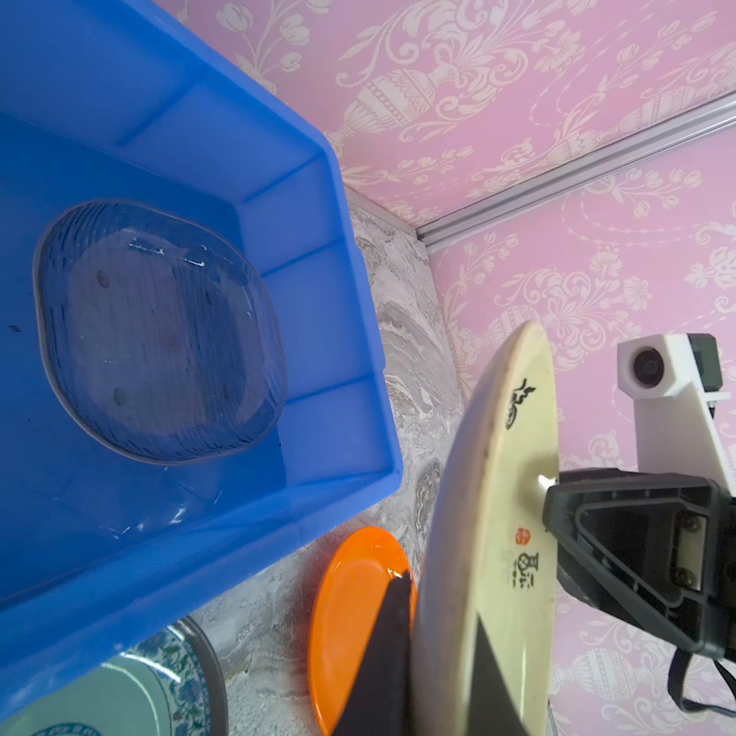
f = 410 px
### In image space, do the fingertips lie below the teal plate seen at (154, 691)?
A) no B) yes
A)

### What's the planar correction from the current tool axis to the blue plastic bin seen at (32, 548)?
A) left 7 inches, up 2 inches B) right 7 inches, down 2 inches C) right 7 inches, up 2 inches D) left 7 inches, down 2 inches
D)

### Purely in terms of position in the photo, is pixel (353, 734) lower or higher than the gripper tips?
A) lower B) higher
A)

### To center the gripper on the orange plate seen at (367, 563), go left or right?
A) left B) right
A)

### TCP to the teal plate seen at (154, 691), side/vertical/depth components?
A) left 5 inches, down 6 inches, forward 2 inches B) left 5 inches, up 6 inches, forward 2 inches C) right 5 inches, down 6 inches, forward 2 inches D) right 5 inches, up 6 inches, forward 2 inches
A)

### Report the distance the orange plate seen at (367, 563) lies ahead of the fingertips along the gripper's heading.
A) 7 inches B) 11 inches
A)

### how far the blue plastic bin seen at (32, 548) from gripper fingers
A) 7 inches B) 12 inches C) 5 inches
A)

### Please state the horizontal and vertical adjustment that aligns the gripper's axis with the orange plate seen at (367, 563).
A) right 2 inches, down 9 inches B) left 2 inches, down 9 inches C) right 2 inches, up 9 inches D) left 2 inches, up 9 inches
B)

